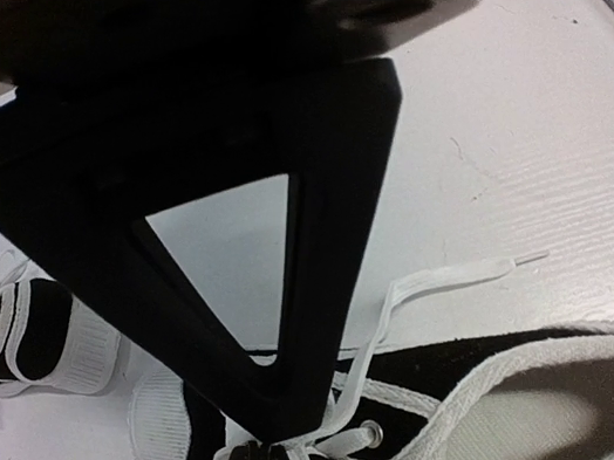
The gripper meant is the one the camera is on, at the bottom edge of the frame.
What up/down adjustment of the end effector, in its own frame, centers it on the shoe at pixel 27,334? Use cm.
down 4.1 centimetres
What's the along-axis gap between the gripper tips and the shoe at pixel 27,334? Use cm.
10.0 centimetres
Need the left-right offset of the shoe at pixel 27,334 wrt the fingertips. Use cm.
left 13.8 centimetres
